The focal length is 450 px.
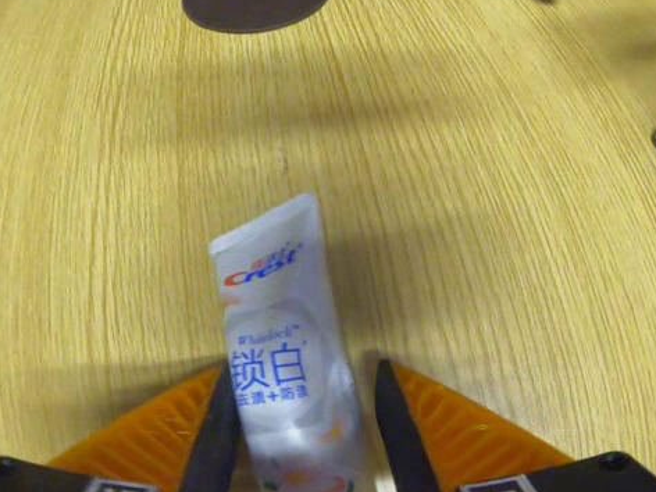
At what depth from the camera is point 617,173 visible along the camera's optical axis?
0.632ft

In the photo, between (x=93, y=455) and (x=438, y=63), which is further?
(x=438, y=63)

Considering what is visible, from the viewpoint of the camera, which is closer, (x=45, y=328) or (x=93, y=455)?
(x=93, y=455)

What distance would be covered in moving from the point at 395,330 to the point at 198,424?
8.5 centimetres

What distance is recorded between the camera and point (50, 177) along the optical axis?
18.9 centimetres

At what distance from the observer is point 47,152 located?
19.3 cm

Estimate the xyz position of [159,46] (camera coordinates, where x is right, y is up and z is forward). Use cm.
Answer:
(-9.6, 12.6, 21.5)

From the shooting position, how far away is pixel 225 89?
205mm

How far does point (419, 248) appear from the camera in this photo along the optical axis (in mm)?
181

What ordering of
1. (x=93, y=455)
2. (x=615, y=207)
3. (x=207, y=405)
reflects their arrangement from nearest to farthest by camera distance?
(x=93, y=455) < (x=207, y=405) < (x=615, y=207)

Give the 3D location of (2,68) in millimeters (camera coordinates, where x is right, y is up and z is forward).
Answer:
(-216, 124, 212)

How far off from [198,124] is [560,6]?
25.4 centimetres

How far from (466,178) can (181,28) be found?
186 millimetres

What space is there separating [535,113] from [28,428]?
30.1 centimetres

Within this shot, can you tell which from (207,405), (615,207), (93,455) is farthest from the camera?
(615,207)

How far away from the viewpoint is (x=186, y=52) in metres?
0.21

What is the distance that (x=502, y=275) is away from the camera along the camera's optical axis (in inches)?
6.96

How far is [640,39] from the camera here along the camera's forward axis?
8.84 inches

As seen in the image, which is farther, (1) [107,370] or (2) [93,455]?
(1) [107,370]

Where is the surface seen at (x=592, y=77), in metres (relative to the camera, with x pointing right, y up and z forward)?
(0.160, 0.106, 0.212)

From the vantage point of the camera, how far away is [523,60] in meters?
0.21

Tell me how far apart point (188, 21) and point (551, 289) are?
0.828 ft
